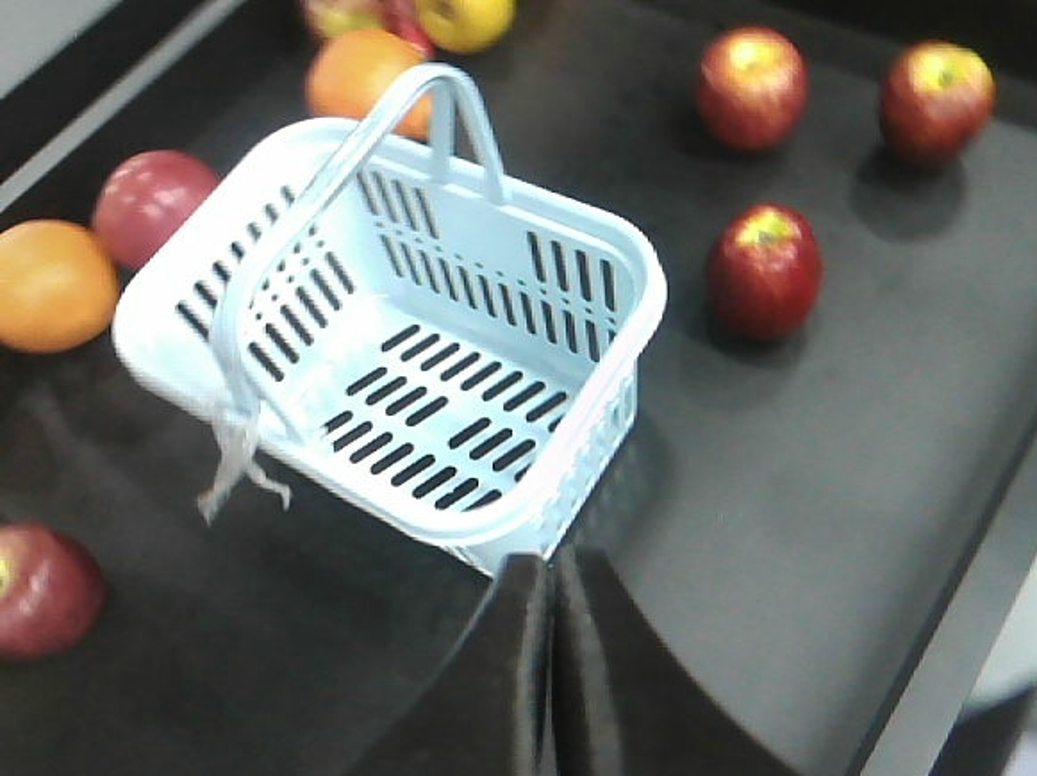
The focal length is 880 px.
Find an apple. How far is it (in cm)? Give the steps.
Position in the image: (752, 93)
Edges: (696, 89), (807, 89)
Span in the image = 807 - 696 = 111 px
Physical span ≈ 7.8 cm
Distance = focal length · physical span / span in the image = 880 · 7.8 / 111 = 61.8 cm
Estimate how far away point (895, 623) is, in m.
0.49
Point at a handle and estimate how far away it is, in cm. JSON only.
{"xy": [454, 90], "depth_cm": 42.3}
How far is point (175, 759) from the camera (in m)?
0.51
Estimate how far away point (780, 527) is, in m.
0.52
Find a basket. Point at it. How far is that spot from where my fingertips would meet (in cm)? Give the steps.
Where the fingertips would meet: at (548, 618), depth ≈ 12.0 cm
Basket: at (395, 316), depth ≈ 63.5 cm
Forward = object depth - fingertip depth = 63.5 - 12.0 = 51.5 cm
Right of the fingertips ≈ -10.9 cm
Down from the fingertips ≈ -8.9 cm
Distance = √(forward² + right² + down²) = √(51.5² + (-10.9)² + (-8.9)²) = 53.4 cm
